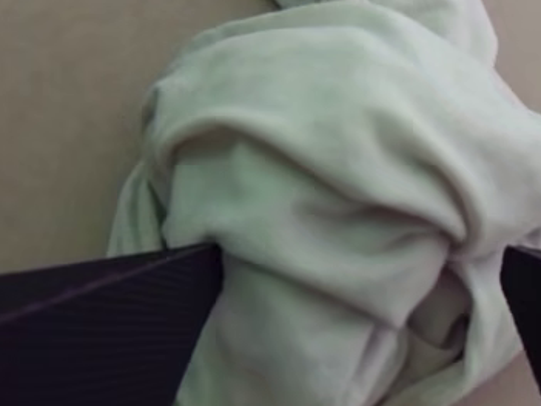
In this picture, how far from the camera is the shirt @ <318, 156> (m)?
It's 0.110 m away.
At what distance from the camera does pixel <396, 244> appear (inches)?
It's roughly 4.6 in from the lens.
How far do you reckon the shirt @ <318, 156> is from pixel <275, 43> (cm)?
Straight line: 3.4 cm.
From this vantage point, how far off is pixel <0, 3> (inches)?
10.5 in from the camera.
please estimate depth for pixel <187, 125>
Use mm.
About 123 mm.
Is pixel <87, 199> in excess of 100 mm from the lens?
Yes.
